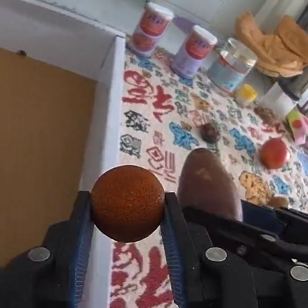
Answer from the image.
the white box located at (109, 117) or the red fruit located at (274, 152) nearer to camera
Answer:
white box
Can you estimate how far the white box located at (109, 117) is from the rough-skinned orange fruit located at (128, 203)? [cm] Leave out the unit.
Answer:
19.7
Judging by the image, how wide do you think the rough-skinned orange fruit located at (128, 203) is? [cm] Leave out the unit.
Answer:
2.9
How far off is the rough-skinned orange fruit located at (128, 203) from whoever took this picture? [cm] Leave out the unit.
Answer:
10.8
